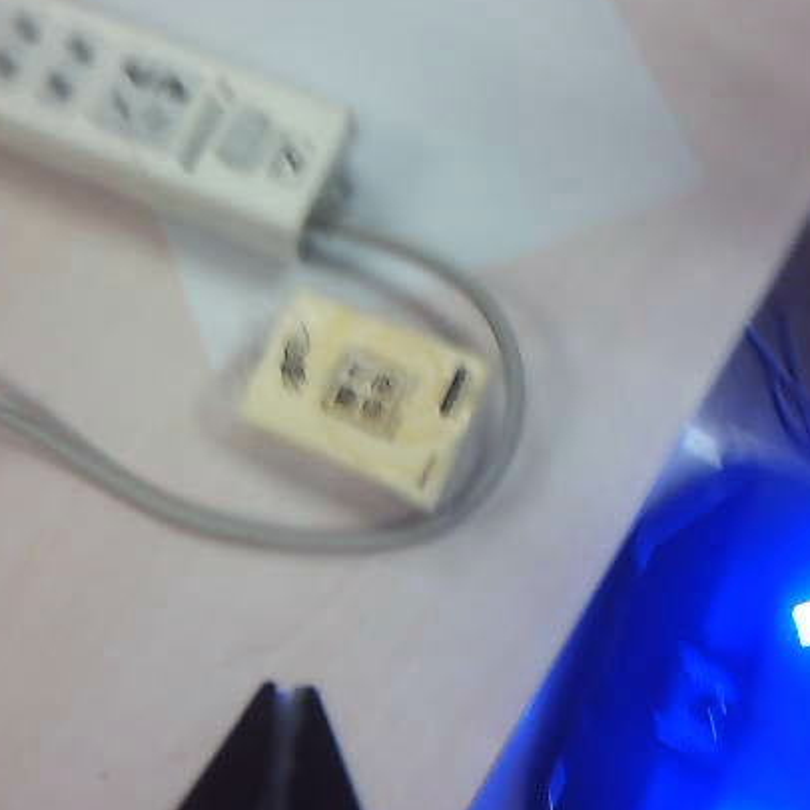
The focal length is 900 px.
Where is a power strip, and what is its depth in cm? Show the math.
Location: (108, 102)
Endpoints: (54, 165), (112, 18)
Size in the image = sqrt((112 - 54)**2 + (165 - 18)**2) = 158 px
True size ~ 5.9 cm
Distance = focal length * true size / size in the image = 900 * 5.9 / 158 = 33.6 cm
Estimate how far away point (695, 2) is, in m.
0.387
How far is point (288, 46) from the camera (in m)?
0.379
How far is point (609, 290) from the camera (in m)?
0.354
